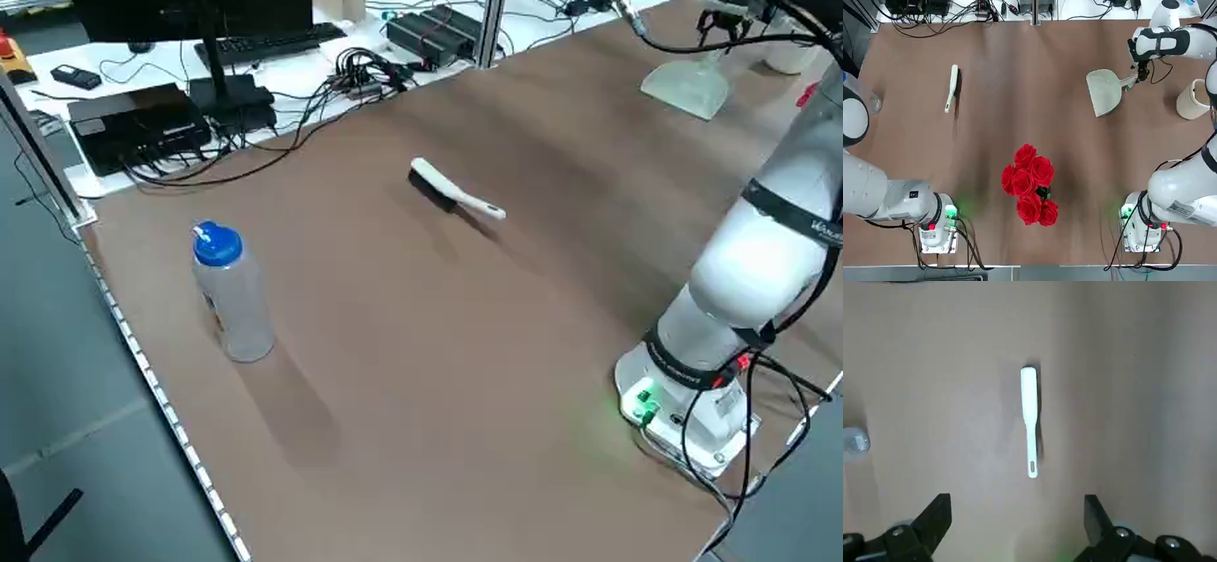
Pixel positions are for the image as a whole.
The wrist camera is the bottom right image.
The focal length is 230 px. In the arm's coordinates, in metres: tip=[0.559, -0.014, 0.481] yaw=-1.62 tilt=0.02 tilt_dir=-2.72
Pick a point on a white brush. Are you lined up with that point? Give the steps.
White brush: at (1030, 416)
Where the gripper would land: (1029, 420)
Offset right in the picture ~ 0.002 m
Offset up in the picture ~ 0.011 m
Picture right, in the arm's axes = (cos(yaw), sin(yaw)) = (cos(-1.62), sin(-1.62)) = (-0.049, -0.999)
Picture up, in the arm's axes = (-sin(yaw), cos(yaw)) = (0.999, -0.049)
Move = offset right * picture right + offset up * picture up = 0.002 * (-0.049, -0.999) + 0.011 * (0.999, -0.049) = (0.011, -0.003) m
New position = tip + move = (0.559, -0.014) + (0.011, -0.003) = (0.570, -0.017) m
Distance to move = sqrt(0.011**2 + (-0.003)**2) = 0.011 m
Lined up (within 0.02 m)? 0.011 < 0.02, so yes
